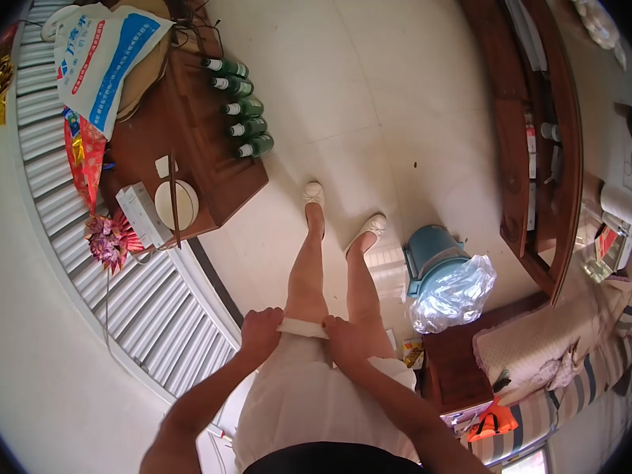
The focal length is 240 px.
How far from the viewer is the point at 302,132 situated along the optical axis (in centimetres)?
85.9

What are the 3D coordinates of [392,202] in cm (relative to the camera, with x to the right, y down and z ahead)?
(31.2, -13.9, 95.2)

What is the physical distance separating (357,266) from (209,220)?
0.540 metres

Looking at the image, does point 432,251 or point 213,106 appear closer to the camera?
point 213,106

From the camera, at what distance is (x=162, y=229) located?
1.931 feet

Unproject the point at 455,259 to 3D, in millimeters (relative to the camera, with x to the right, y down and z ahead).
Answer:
(466, 75, 715)

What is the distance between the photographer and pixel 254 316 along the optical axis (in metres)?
0.470

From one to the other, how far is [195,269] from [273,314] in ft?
2.528

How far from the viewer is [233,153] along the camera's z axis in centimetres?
68.0

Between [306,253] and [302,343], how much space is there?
1.258 feet

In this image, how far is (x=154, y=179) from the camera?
22.37 inches

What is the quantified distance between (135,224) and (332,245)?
2.553 ft

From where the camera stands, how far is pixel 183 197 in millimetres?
492

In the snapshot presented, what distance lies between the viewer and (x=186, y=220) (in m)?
0.510

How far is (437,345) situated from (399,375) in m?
0.860

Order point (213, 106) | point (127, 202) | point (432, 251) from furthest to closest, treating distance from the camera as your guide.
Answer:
point (432, 251)
point (213, 106)
point (127, 202)

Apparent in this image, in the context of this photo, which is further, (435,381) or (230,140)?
(435,381)

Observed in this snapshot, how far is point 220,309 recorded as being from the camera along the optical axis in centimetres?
117.9

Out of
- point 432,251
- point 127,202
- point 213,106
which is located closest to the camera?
point 127,202

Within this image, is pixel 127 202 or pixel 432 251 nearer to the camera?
pixel 127 202

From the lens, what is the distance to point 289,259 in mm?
1117

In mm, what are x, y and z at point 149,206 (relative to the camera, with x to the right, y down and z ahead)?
(-459, -85, 554)

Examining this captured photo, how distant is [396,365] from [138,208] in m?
0.779
